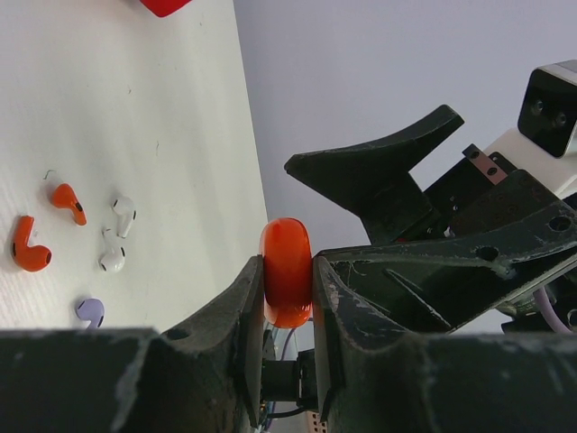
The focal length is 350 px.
the red case near (287, 262) depth: 139mm
pixel (400, 189) depth: 253mm
pixel (20, 161) depth: 202mm
pixel (197, 261) depth: 416mm
